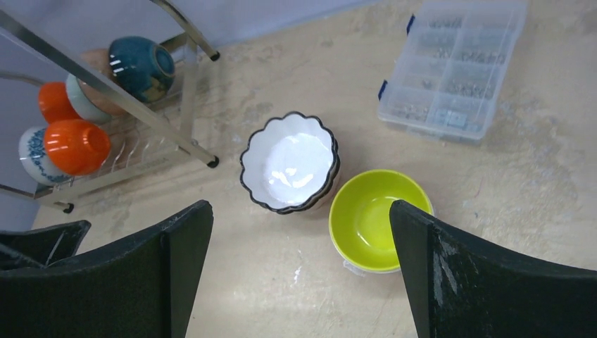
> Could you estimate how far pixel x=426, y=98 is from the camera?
15.8 in
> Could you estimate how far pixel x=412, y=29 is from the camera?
17.4 in
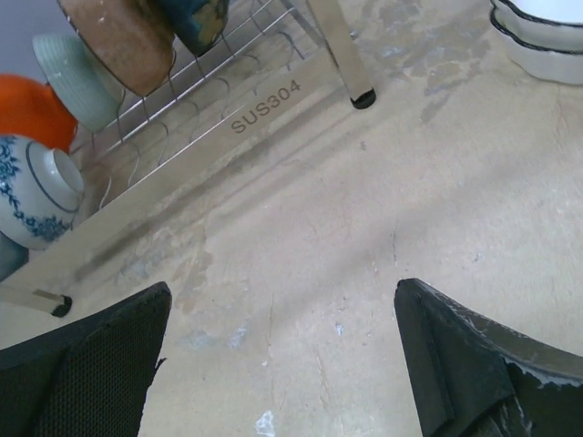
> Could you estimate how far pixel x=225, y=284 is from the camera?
13.6 in
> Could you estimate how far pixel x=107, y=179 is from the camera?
19.3 in
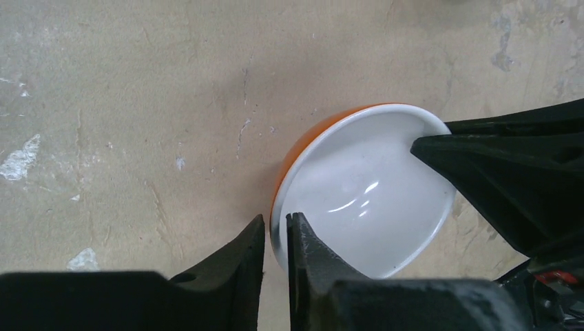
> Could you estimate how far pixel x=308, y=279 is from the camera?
2.7 in
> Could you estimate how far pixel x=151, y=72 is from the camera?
7.5 in
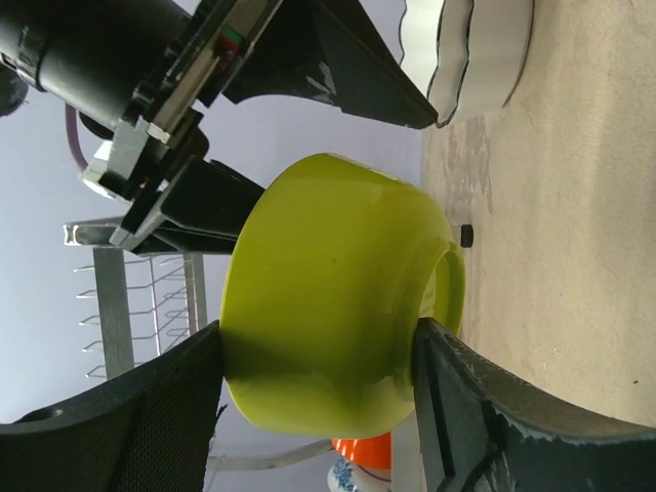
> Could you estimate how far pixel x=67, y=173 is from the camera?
28.7 in
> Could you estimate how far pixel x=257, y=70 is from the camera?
8.4 in
